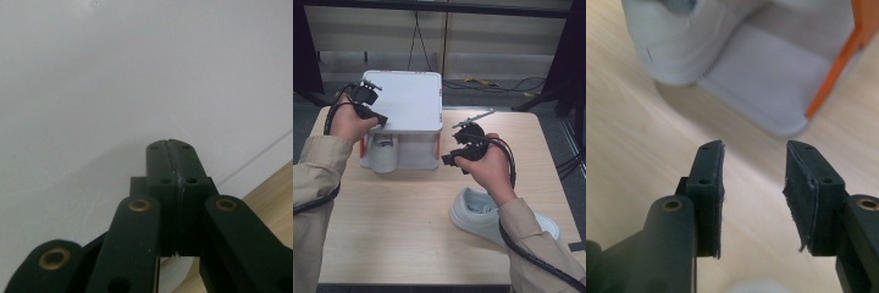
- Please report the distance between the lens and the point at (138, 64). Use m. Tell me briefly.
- Maybe 0.138 meters.
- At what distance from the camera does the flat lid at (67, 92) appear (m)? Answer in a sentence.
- It's about 0.131 meters away.
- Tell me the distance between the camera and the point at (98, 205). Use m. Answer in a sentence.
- I'd estimate 0.109 meters.
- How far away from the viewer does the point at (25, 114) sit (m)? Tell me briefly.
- Roughly 0.126 meters from the viewpoint.
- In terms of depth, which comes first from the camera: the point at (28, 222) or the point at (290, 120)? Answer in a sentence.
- It's the point at (28, 222).
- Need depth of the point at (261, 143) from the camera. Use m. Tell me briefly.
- Estimated at 0.121 meters.
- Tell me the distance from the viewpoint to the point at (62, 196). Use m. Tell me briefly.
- Roughly 0.110 meters.
